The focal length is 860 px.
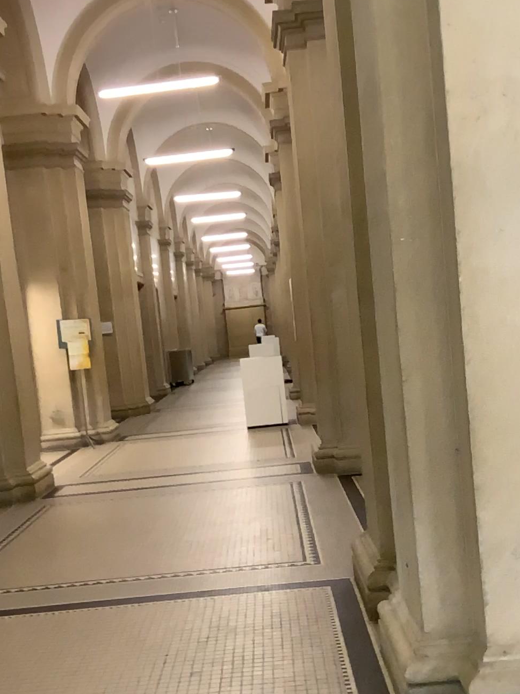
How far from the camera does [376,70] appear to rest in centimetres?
305

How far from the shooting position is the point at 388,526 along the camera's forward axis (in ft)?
12.8

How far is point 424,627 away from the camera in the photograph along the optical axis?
304 centimetres

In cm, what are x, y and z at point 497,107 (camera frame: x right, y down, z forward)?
(75, -76, 283)

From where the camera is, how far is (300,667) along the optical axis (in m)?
3.55

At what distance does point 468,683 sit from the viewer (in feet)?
9.34

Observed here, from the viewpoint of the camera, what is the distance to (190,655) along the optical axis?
3.80 m

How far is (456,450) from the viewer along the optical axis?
2.98 metres

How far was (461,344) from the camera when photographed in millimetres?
2933

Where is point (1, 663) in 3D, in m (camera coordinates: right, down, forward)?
(-1.22, 1.49, 3.92)

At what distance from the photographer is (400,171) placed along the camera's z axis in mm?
3039
